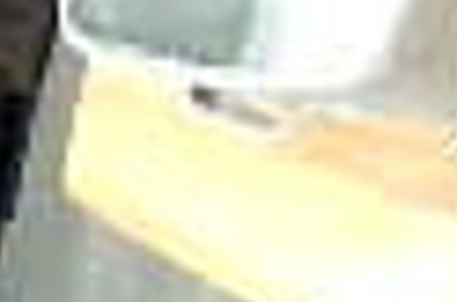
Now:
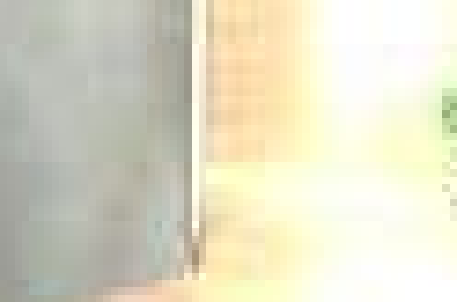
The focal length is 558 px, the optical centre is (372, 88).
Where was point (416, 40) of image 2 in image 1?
out of view
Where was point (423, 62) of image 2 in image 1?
out of view
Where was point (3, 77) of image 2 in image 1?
out of view
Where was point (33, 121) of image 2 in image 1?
out of view
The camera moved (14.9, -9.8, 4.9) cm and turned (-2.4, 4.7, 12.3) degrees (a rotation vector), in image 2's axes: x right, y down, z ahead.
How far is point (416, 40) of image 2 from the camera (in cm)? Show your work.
Match in image 1: out of view, so can't triangulate
Depth ≈ 23.0 cm
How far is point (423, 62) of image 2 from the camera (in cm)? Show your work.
Match in image 1: out of view, so can't triangulate
Depth ≈ 22.9 cm
